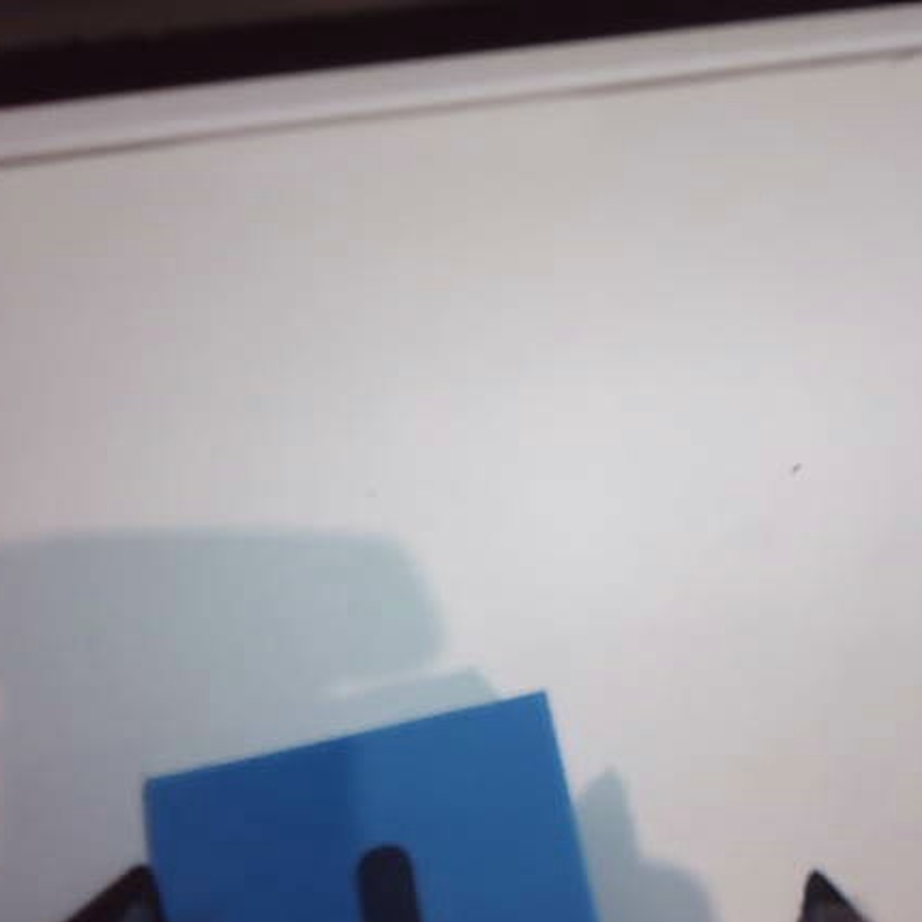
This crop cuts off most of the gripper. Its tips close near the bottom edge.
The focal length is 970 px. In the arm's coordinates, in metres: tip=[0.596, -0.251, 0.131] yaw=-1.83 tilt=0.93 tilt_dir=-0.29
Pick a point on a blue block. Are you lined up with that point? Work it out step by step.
Blue block: pixel (260, 841)
Spot straight below the gripper: (483, 916)
Offset right in the image ≈ -0.027 m
Offset up in the image ≈ 0.008 m
Image right, in the arm's axes = (cos(yaw), sin(yaw)) = (cos(-1.83), sin(-1.83)) = (-0.256, -0.967)
Image up, in the arm's axes = (-sin(yaw), cos(yaw)) = (0.967, -0.256)
Move = offset right * image right + offset up * image up = -0.027 * (-0.256, -0.967) + 0.008 * (0.967, -0.256) = (0.015, 0.024) m
Goal = tip + move = (0.596, -0.251) + (0.015, 0.024) = (0.611, -0.227) m
Distance to move = sqrt(0.015^2 + 0.024^2) = 0.028 m
Lined up (within 0.02 m)? 0.028 >= 0.02, so no
